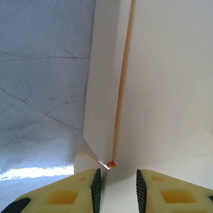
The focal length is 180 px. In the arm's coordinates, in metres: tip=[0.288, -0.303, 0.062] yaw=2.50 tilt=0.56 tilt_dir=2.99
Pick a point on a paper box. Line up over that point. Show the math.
Paper box: pixel (179, 91)
Where the gripper would land: (116, 175)
Offset right in the image: about 0.041 m
Offset up in the image: about 0.042 m
Image right, in the arm's axes = (cos(yaw), sin(yaw)) = (cos(2.50), sin(2.50)) = (-0.801, 0.598)
Image up, in the arm's axes = (-sin(yaw), cos(yaw)) = (-0.598, -0.801)
Move = offset right * image right + offset up * image up = 0.041 * (-0.801, 0.598) + 0.042 * (-0.598, -0.801) = (-0.058, -0.009) m
Target = tip + move = (0.288, -0.303) + (-0.058, -0.009) = (0.230, -0.312) m
Length of the move = sqrt((-0.058)^2 + (-0.009)^2) = 0.059 m
Lined up already (within 0.02 m)? 0.059 >= 0.02, so no
